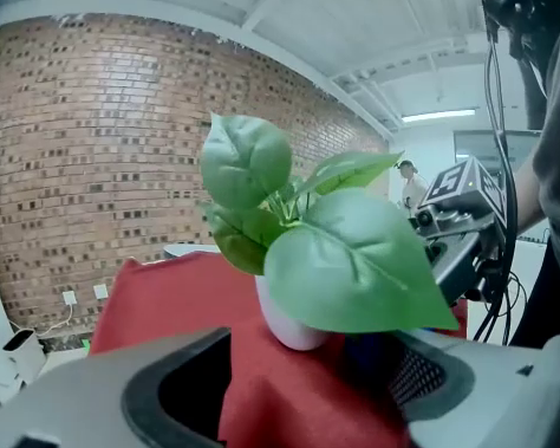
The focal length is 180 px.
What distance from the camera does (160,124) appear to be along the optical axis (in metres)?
1.255

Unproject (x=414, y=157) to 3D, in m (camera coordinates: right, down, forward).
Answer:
(3.078, -1.638, 3.444)

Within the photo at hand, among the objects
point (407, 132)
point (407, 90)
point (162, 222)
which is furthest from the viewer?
point (407, 132)

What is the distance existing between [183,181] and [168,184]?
12.4 centimetres

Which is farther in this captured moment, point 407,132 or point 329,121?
point 407,132

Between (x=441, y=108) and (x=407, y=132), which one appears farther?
(x=407, y=132)

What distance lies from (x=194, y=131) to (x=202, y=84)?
0.478m

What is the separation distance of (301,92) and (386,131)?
2.673m

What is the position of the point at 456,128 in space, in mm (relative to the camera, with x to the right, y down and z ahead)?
(3830, -2296, 2675)

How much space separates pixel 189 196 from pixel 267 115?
118.1 cm

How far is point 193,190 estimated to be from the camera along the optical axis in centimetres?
146.6

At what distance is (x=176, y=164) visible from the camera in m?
1.367

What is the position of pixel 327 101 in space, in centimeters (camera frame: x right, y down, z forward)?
(66.4, -188.2, 241.4)

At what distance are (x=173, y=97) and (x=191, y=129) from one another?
328 millimetres

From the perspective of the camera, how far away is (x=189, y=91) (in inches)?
53.06

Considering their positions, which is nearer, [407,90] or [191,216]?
[191,216]

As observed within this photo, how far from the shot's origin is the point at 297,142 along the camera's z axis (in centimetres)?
211.4

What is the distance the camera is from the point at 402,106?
2982 millimetres

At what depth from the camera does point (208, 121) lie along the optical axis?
4.874 ft

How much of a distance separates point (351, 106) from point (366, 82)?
578 mm

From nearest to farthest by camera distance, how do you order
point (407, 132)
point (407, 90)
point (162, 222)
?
1. point (162, 222)
2. point (407, 90)
3. point (407, 132)

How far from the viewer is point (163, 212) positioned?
1333mm

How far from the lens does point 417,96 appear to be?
98.82 inches
